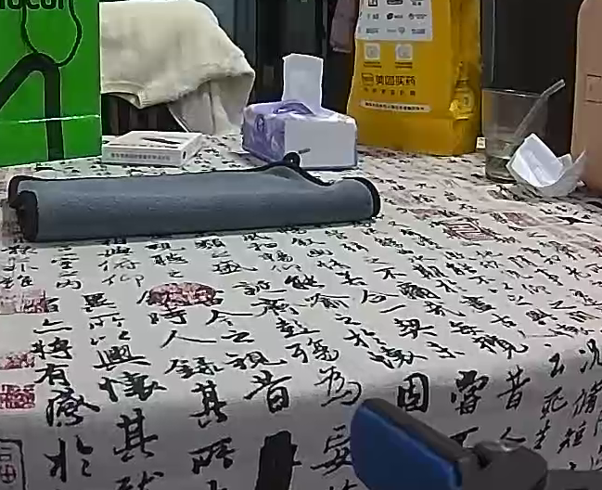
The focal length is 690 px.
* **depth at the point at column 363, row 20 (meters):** 0.947
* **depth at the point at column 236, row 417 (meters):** 0.287
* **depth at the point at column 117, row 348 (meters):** 0.320
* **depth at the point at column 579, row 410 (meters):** 0.360
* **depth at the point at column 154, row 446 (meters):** 0.277
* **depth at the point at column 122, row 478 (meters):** 0.276
